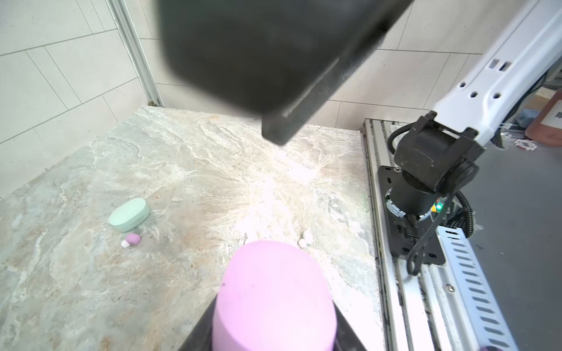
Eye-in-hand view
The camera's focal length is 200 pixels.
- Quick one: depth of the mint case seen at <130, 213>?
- 33.3 cm.
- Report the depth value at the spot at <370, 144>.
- 49.5 cm.
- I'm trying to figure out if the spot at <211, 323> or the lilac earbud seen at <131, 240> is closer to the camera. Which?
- The spot at <211, 323>.
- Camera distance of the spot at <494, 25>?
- 40.2 cm.
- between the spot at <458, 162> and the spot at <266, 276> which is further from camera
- The spot at <458, 162>.
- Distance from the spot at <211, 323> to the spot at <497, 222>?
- 48.4 cm.
